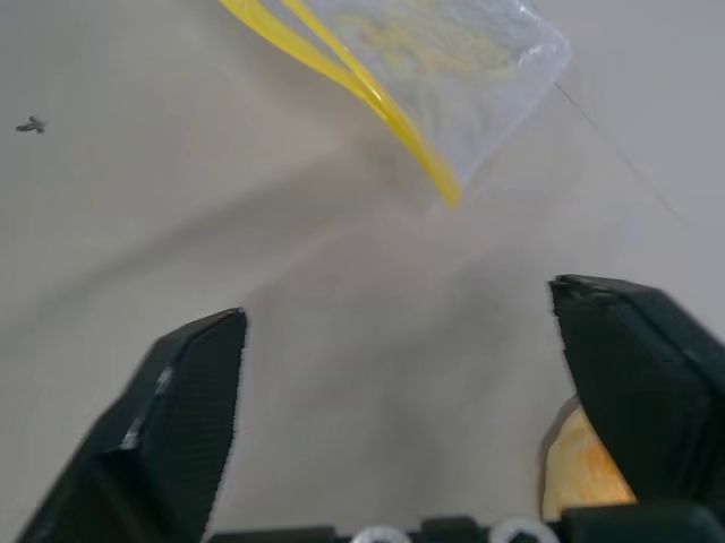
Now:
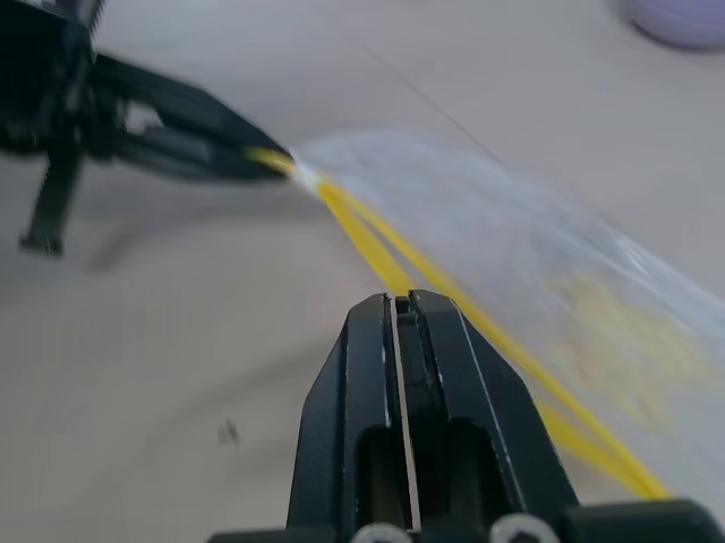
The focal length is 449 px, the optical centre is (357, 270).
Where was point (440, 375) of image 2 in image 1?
on the gripper
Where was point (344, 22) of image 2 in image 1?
out of view
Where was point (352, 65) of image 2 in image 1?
out of view
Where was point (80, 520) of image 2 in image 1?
out of view
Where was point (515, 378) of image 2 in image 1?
on the gripper
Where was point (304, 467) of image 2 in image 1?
on the gripper
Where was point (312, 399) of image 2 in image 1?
on the gripper
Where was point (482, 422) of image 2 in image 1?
on the gripper
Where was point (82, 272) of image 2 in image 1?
out of view
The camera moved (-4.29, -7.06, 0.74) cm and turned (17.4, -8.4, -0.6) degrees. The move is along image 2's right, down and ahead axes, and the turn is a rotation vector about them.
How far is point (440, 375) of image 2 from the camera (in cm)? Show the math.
Match in image 1: it moves with the camera, so can't triangulate
Estimated depth ≈ 6.8 cm
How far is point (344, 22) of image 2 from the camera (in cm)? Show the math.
Match in image 1: out of view, so can't triangulate
Estimated depth ≈ 32.9 cm
